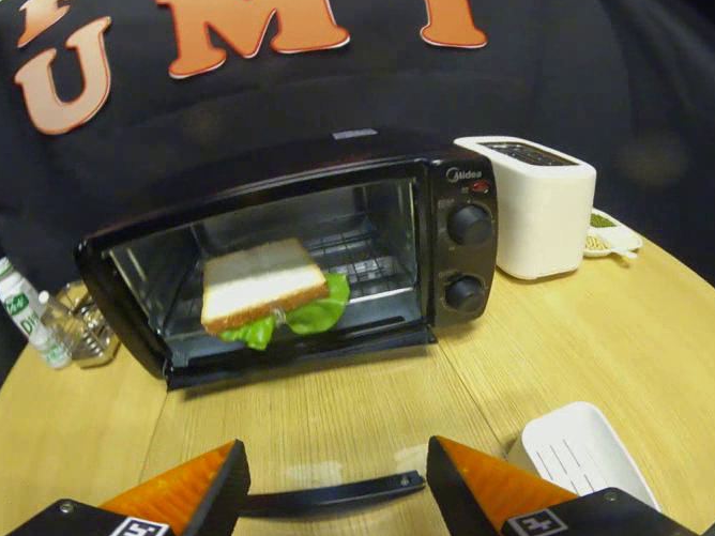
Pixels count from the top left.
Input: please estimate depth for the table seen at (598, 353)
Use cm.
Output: 28.6 cm
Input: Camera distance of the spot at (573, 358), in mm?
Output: 288 mm
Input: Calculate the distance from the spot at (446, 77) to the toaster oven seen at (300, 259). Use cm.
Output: 59.1 cm
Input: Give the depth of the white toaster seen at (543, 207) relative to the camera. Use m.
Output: 0.339 m
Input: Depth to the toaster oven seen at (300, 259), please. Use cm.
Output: 30.2 cm
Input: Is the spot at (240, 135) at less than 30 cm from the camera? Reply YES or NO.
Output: NO
